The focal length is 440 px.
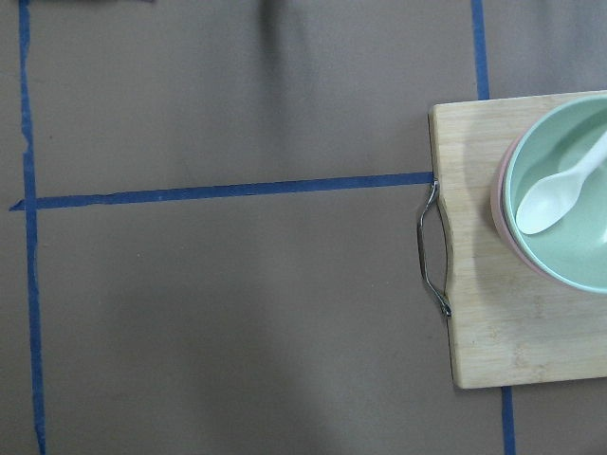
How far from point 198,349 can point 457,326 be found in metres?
0.22

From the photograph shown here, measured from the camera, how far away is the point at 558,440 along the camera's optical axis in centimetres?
37.4

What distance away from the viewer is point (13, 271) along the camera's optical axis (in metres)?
0.38

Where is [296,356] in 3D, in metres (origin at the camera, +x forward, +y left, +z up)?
(0.378, 0.007, -0.113)

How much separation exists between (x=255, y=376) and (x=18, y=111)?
0.31 m

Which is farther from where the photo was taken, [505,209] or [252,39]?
[252,39]

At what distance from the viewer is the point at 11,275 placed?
38.0 centimetres

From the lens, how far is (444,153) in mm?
370

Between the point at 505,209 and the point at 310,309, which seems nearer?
the point at 505,209

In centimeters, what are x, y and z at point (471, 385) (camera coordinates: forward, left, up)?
(36.3, -13.8, -13.2)

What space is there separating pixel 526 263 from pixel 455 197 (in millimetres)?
83

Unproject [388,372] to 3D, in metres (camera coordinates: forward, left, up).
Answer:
(0.377, -0.072, -0.125)

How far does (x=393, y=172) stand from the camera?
383 millimetres

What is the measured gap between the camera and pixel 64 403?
376 mm

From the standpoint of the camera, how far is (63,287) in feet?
1.25

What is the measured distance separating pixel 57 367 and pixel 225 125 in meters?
0.26

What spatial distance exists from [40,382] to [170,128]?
24.7cm

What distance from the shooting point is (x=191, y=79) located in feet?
1.26

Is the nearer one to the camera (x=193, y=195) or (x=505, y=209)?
(x=505, y=209)

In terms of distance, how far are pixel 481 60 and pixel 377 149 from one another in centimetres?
12.2

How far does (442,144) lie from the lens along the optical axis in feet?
1.22
